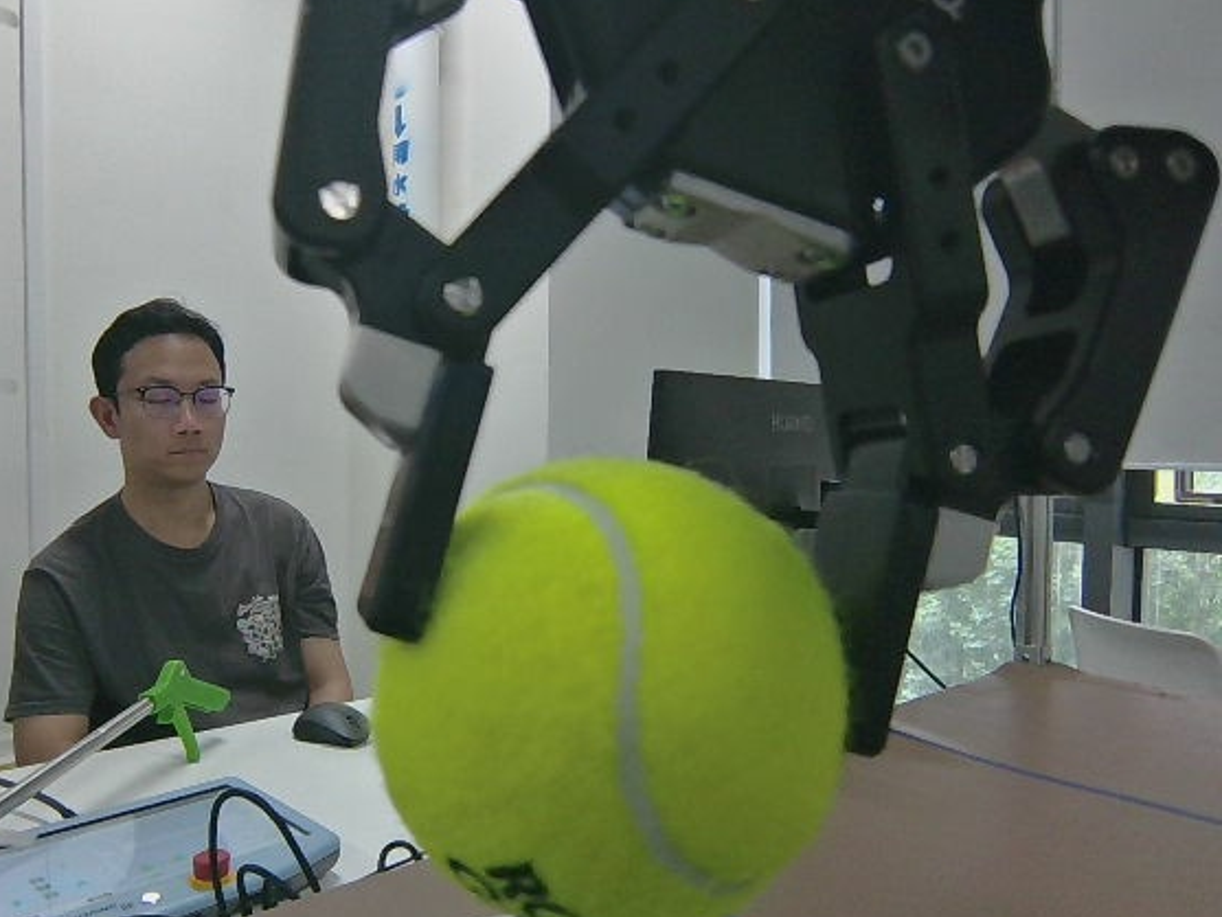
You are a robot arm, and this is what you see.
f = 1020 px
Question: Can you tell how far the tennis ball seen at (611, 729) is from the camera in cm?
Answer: Roughly 12.5cm.

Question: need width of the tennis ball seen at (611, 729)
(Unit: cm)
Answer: Roughly 6.1cm.

